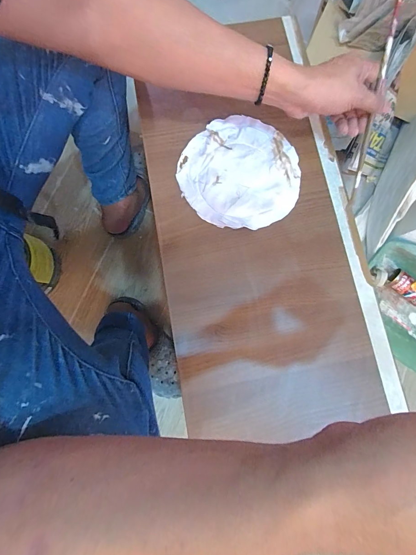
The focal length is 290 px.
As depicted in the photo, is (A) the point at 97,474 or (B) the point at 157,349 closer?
(A) the point at 97,474

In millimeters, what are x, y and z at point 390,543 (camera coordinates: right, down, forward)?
(76, 109, 128)

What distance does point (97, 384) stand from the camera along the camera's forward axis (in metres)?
0.312

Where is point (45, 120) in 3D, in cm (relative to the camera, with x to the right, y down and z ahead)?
(-23.0, -22.6, 40.6)

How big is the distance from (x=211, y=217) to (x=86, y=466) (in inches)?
12.79

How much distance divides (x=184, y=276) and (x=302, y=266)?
17.6cm

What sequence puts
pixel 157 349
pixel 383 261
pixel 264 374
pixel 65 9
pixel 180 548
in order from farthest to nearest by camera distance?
pixel 383 261, pixel 157 349, pixel 264 374, pixel 65 9, pixel 180 548

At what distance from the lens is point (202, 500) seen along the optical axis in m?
0.161

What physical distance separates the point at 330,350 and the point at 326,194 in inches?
9.17

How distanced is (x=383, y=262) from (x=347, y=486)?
2.422 ft

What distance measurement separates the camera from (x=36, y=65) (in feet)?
1.163

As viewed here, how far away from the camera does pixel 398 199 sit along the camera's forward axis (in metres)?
0.608

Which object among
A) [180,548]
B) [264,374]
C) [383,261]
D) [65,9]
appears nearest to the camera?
[180,548]

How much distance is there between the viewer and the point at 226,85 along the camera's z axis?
323 mm

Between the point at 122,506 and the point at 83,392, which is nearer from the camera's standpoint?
the point at 122,506

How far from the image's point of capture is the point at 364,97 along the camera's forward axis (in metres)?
0.329

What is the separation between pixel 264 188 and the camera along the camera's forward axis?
431 millimetres

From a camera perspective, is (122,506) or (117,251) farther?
(117,251)

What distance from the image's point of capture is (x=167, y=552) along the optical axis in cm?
15.9

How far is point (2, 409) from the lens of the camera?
28.2 cm

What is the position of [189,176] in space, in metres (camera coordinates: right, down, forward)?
(-0.027, -0.158, 0.439)

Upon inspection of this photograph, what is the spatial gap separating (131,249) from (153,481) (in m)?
0.651

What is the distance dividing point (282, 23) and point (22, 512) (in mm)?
699
